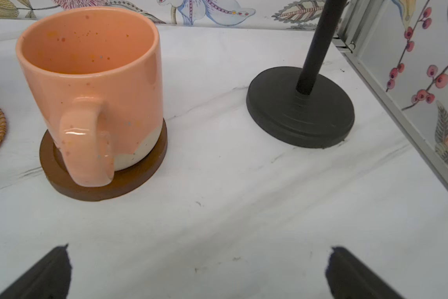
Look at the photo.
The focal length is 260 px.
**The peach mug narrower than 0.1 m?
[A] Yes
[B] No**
A

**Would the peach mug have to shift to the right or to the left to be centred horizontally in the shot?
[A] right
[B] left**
A

